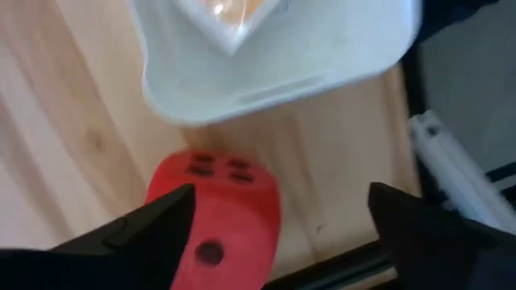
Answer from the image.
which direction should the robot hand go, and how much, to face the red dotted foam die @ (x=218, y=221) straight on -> Left: 1.3 inches, down: 1.2 inches
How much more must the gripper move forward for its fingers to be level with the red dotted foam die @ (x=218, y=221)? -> Roughly 0.9 inches
